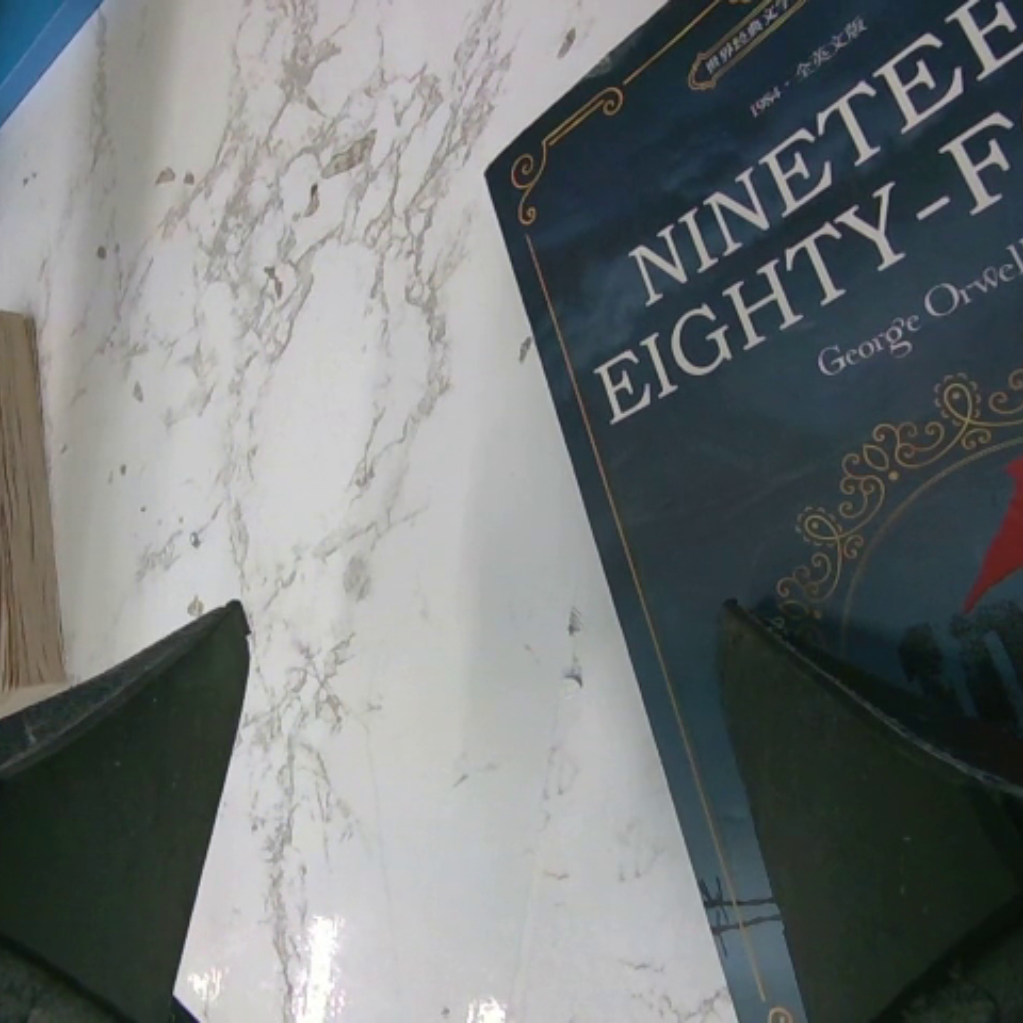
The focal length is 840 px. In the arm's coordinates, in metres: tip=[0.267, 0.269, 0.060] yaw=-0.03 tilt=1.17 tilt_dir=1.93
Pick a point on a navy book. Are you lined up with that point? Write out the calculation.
Navy book: at (881, 427)
Going straight down, the gripper lands at: (632, 630)
Error right in the picture ≈ 0.060 m
Error up in the picture ≈ 0.032 m
Picture right, in the arm's axes = (cos(yaw), sin(yaw)) = (cos(-0.03), sin(-0.03)) = (1.000, -0.030)
Picture up, in the arm's axes = (-sin(yaw), cos(yaw)) = (0.030, 1.000)
Move = error right · picture right + error up · picture up = 0.060 · (1.000, -0.030) + 0.032 · (0.030, 1.000) = (0.061, 0.030) m
New position = tip + move = (0.267, 0.269) + (0.061, 0.030) = (0.328, 0.299) m
Length of the move = √(0.061² + 0.030²) = 0.068 m
Lined up (within 0.02 m)? 0.068 ≥ 0.02, so no
